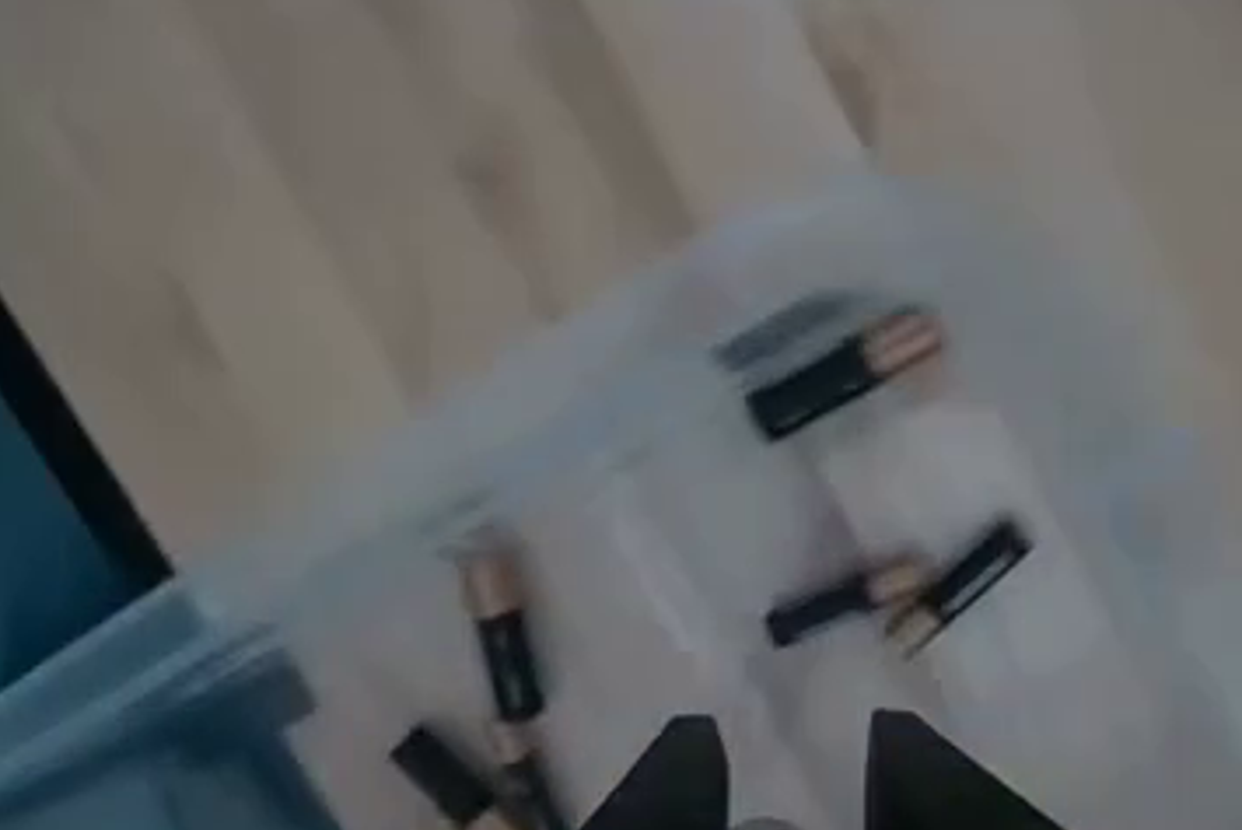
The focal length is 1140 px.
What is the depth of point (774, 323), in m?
0.28
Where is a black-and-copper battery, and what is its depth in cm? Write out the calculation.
Pixel: (897, 341)
Opposite edges: (758, 420), (936, 321)
Size in the image = sqrt((936 - 758)^2 + (420 - 321)^2) = 204 px
True size: about 4.8 cm
Distance = focal length * true size / size in the image = 1140 * 4.8 / 204 = 26.8 cm
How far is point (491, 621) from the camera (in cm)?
31.0
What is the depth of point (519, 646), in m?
0.31
